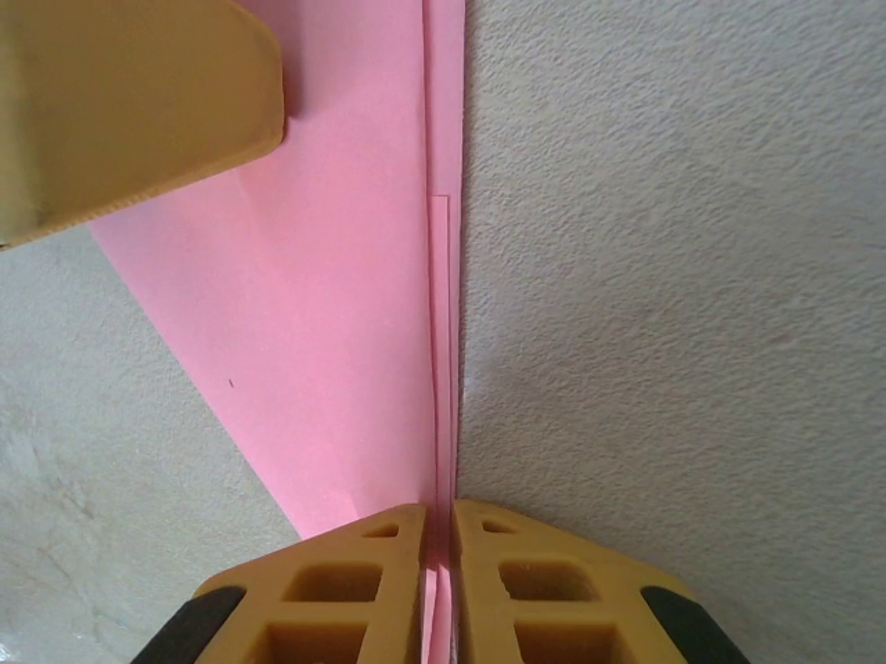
Fingertips to the curled sheet at 294,275: how far?
Answer:
~50 millimetres.
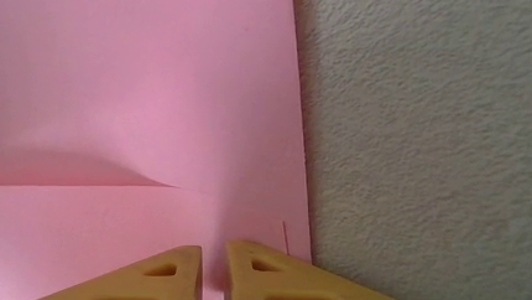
Fingertips to the paper at 99,41: how far?
Answer:
~50 millimetres.
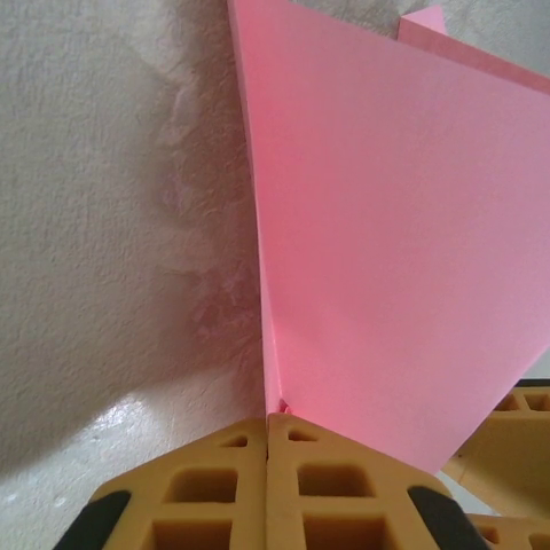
Fingertips to the paper at 442,203: how far?
Answer:
~73 millimetres.
